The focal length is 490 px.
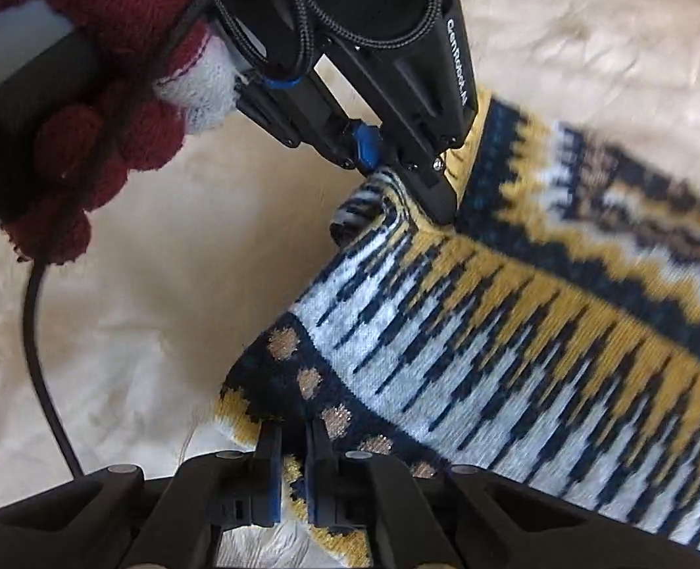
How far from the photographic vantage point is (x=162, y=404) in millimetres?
188

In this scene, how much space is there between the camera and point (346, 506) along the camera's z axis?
9.4 centimetres

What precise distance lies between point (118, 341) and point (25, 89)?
143 mm

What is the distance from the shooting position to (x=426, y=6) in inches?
4.73

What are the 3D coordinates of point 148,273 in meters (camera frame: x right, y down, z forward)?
(-0.099, -0.006, 0.228)

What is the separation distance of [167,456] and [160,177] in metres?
0.17

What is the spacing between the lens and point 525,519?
0.240 ft

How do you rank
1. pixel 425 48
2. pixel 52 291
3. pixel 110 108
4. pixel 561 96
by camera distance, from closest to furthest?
pixel 110 108 < pixel 425 48 < pixel 52 291 < pixel 561 96

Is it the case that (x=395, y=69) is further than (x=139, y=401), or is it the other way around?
(x=139, y=401)

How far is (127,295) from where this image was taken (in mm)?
220

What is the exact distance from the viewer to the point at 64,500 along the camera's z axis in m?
0.07

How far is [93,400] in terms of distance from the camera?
0.18m

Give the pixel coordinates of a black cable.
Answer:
(34, 365)

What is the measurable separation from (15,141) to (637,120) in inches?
15.33

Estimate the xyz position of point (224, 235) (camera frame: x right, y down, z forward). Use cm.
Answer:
(-6.3, -2.5, 24.3)

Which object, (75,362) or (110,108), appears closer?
(110,108)

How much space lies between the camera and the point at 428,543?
63 millimetres

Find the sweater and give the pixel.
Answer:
(551, 363)

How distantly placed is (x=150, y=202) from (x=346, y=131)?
12.9 centimetres
